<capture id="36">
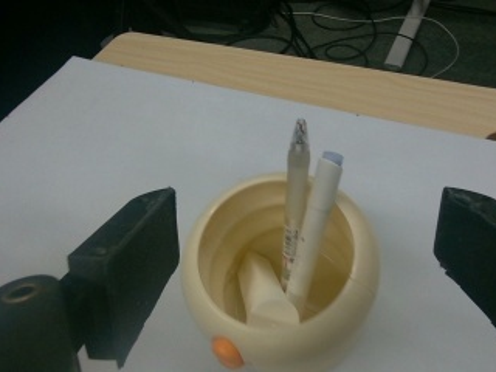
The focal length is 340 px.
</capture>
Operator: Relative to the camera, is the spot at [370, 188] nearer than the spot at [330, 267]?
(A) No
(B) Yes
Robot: (A)
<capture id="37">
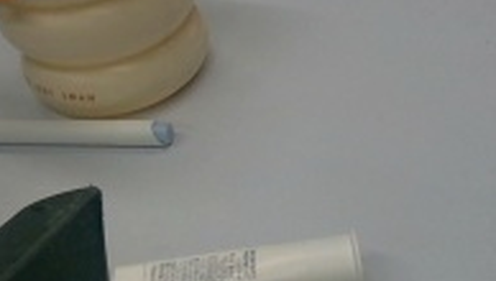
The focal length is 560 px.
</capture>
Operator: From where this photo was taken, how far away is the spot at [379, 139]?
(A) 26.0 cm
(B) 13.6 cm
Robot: (A)
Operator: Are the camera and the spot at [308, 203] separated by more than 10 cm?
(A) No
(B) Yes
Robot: (B)
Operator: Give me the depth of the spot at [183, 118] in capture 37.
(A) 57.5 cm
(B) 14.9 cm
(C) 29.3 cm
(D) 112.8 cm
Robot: (C)
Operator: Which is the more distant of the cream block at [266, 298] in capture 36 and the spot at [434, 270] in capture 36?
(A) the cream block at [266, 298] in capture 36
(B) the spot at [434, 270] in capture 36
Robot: (B)
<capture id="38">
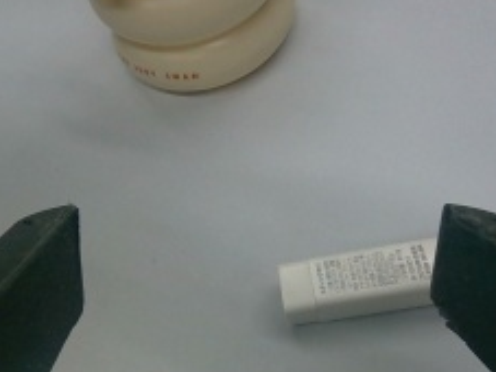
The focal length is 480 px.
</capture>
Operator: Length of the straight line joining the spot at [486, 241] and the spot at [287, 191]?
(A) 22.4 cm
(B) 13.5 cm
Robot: (B)
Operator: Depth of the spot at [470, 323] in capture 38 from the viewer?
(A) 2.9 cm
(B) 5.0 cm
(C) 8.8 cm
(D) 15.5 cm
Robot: (C)
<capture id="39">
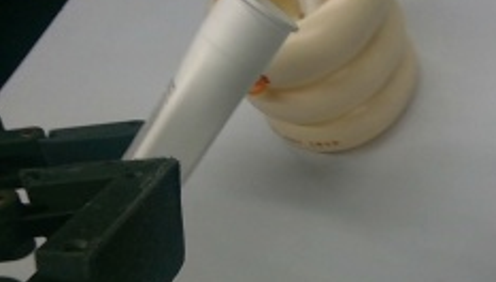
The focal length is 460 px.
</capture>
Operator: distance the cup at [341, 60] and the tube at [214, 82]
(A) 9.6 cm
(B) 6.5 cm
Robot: (A)
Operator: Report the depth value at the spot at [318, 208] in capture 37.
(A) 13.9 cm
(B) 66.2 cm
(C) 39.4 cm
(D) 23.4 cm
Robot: (D)
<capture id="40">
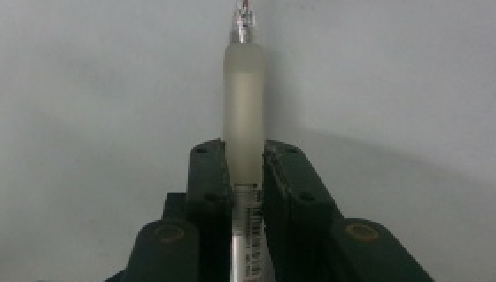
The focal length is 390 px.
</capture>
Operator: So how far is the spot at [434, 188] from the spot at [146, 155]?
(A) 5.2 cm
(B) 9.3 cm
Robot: (B)
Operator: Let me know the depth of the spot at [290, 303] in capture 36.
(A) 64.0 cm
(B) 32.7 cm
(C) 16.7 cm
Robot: (C)
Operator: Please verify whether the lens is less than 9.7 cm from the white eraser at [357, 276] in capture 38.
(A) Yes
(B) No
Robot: (B)
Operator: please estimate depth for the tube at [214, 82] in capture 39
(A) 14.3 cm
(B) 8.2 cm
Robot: (A)
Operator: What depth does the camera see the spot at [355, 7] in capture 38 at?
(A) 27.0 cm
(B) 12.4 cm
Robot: (A)
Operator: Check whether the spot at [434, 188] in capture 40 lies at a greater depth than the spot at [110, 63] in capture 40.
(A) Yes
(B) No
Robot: (B)
